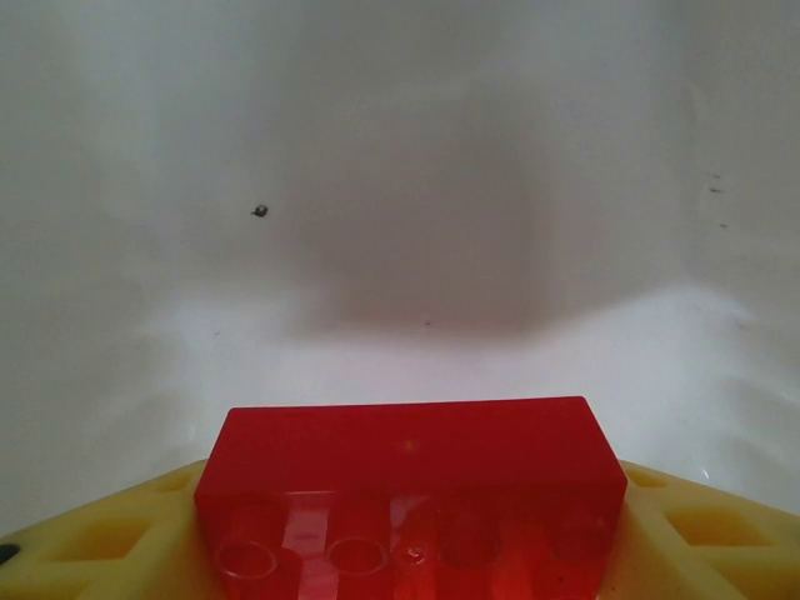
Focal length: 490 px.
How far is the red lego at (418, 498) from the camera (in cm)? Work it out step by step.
True size ≈ 6.1 cm
Edges: (195, 498), (623, 498)
Apparent size = 623 − 195 = 428 px
Depth = focal length × true size / apparent size = 490 × 6.1 / 428 = 7.0 cm
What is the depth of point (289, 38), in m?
0.109
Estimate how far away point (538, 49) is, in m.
0.107
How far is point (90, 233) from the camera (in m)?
0.107
